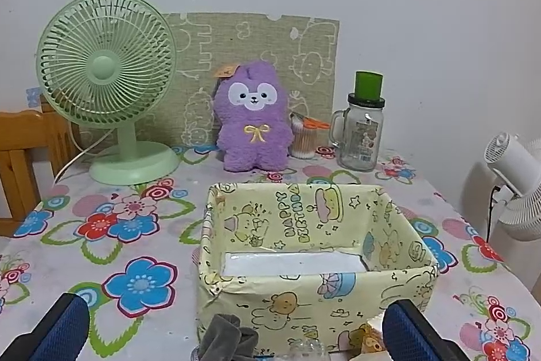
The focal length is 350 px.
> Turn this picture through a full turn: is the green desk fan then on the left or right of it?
left
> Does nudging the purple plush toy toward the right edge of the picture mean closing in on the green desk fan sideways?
no
